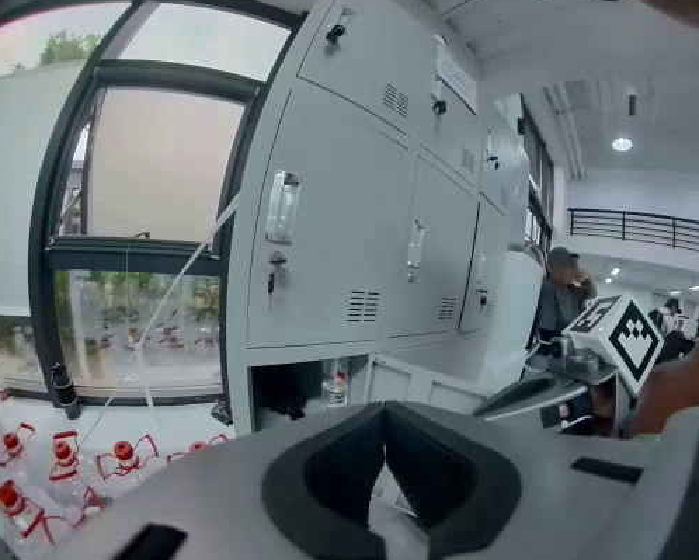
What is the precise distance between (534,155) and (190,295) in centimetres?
554.9

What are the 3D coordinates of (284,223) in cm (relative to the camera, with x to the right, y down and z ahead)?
(-10.3, -8.9, 32.9)

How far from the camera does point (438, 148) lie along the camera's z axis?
0.48 metres

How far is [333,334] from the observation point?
1.292 feet

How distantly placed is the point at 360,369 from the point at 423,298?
0.805 feet

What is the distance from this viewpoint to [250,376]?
1.098ft

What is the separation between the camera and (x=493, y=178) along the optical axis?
0.64m

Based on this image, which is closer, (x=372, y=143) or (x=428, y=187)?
(x=372, y=143)

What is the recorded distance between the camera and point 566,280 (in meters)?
1.00

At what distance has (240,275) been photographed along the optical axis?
0.30 metres

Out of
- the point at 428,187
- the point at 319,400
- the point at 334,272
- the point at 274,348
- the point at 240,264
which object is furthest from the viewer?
the point at 319,400

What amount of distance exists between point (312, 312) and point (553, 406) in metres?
0.35

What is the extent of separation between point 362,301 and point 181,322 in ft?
3.98

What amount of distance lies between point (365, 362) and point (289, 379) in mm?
263

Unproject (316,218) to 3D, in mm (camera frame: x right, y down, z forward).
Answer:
(-56, -104, 353)

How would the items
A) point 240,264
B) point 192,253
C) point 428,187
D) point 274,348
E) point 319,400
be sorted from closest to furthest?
point 240,264
point 274,348
point 428,187
point 319,400
point 192,253

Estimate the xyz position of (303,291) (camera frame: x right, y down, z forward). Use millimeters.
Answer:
(-77, 18, 357)

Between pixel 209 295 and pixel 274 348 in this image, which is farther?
pixel 209 295

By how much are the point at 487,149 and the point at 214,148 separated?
1123 millimetres

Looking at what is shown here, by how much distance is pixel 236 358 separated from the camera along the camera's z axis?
310mm

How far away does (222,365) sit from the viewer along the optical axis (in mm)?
912

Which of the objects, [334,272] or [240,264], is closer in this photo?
[240,264]

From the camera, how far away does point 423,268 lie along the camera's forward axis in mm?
498
